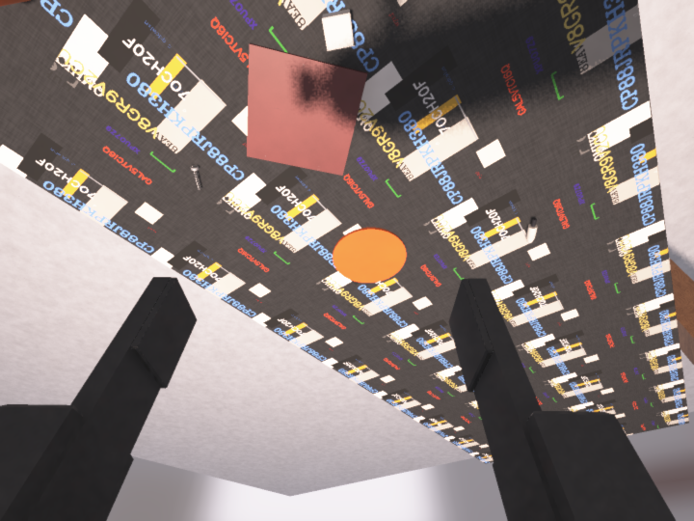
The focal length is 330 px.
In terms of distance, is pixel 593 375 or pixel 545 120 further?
pixel 593 375

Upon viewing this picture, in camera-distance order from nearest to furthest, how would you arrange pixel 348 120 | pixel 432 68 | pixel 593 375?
pixel 432 68 → pixel 348 120 → pixel 593 375

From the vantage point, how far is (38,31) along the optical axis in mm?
268

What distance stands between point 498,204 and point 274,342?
210.6 cm

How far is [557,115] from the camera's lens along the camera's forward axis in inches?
12.51

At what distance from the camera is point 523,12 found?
262 millimetres

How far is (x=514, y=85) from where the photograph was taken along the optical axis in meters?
0.30

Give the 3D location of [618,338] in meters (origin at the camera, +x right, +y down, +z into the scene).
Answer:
(0.474, 0.136, 0.584)

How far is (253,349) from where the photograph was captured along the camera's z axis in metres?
2.34

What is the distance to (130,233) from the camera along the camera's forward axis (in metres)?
0.41

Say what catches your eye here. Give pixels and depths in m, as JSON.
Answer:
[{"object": "coaster", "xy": [369, 255], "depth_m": 0.435}, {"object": "plug", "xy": [531, 231], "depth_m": 0.404}, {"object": "block", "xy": [337, 30], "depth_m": 0.252}, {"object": "tile", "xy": [301, 109], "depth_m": 0.308}, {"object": "bolt", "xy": [196, 174], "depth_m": 0.351}]

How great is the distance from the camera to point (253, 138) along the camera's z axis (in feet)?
1.07

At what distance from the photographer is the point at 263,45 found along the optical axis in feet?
0.91

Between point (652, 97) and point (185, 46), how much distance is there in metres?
1.60

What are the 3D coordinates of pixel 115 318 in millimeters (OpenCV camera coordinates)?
(-1439, 362, 2075)

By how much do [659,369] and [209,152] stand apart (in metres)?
0.89

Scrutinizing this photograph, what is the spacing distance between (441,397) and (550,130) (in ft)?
1.96

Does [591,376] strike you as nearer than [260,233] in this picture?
No
